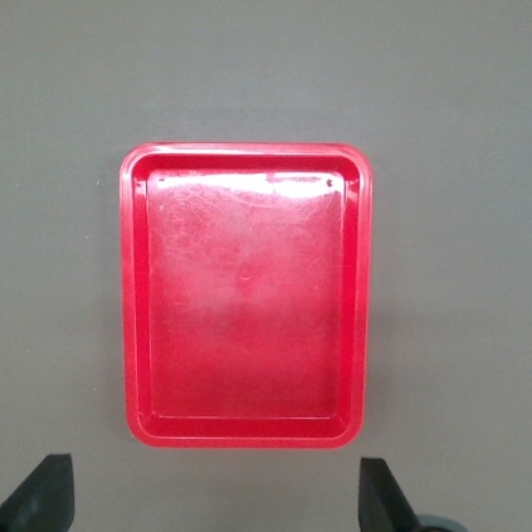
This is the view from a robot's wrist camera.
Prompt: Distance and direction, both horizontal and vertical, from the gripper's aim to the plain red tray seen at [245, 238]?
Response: Right: 0.6 centimeters, up: 7.4 centimeters

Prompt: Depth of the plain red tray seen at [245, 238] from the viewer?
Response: 54.3 centimeters

